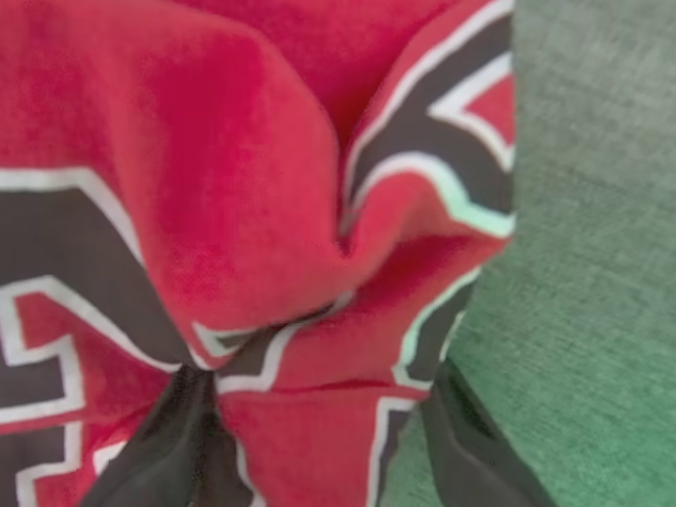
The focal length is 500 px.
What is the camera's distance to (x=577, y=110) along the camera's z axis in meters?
0.079

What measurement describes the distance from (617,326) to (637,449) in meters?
0.023

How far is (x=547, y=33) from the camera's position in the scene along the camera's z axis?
78 millimetres

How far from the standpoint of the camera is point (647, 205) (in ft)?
0.263

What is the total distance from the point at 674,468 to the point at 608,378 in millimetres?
21

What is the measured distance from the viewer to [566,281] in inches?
3.31

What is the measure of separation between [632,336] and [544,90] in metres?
0.042

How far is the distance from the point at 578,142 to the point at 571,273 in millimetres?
21

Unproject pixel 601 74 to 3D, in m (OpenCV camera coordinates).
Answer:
(0.039, -0.026, 0.078)

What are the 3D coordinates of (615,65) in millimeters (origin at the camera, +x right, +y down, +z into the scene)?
(41, -28, 77)

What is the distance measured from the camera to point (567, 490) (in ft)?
0.300

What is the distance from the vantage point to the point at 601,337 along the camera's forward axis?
0.279 ft

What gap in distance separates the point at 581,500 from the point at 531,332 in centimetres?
3.4

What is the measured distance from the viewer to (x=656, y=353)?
84mm

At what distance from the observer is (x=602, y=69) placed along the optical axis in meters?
0.078

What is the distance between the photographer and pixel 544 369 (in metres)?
0.088

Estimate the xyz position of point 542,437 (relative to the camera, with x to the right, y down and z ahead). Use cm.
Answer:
(3.6, 3.3, 9.0)
